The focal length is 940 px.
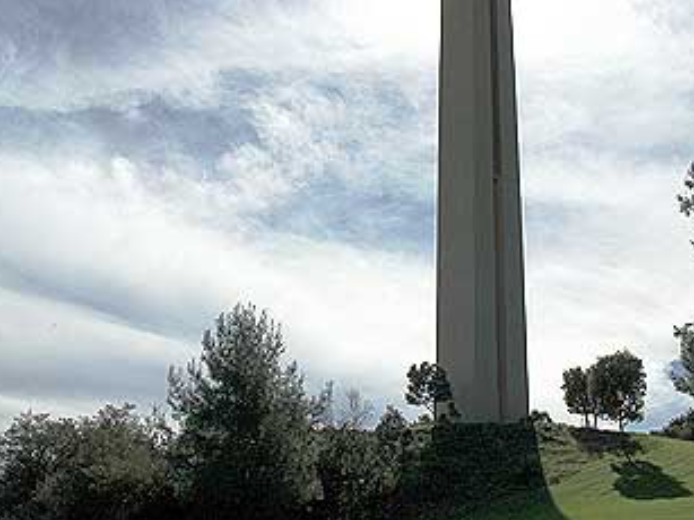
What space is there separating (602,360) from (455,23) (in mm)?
18925

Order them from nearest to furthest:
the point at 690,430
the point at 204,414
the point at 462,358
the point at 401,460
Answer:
the point at 204,414 < the point at 401,460 < the point at 462,358 < the point at 690,430

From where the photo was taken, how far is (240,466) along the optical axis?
84.0 ft

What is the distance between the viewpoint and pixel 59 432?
29608 millimetres

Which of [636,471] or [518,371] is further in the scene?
[518,371]

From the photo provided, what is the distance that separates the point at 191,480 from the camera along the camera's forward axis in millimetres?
25771

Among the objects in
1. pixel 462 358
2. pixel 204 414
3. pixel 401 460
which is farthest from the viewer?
pixel 462 358

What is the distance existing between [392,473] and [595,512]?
808cm

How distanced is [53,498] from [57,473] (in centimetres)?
80

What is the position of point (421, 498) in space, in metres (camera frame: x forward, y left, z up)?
(29.35, -2.35, -7.47)

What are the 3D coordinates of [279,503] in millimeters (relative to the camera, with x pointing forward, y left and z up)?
(25560, 1806, -6566)

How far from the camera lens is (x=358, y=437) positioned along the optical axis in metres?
30.6

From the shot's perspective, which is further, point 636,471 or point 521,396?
point 521,396

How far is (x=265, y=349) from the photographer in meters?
27.2

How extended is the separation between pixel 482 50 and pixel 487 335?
12564 mm

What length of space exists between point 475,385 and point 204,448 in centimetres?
1394

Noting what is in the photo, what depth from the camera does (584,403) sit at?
48.5 m

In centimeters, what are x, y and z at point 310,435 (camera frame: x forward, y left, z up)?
(2734, 102, -507)

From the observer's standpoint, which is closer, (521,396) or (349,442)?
(349,442)

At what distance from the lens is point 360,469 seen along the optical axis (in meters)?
28.9

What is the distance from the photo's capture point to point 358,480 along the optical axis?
94.2ft

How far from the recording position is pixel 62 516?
1027 inches

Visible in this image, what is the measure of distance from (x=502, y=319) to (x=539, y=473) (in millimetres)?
8737
